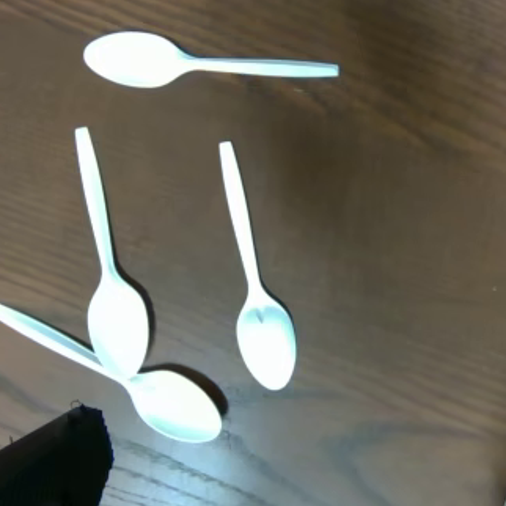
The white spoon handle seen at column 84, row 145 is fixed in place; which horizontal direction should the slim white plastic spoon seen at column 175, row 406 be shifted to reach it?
left
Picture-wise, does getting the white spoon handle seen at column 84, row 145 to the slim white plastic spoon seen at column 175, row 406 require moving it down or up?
down
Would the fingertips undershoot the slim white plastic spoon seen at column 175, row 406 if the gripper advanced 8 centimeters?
yes
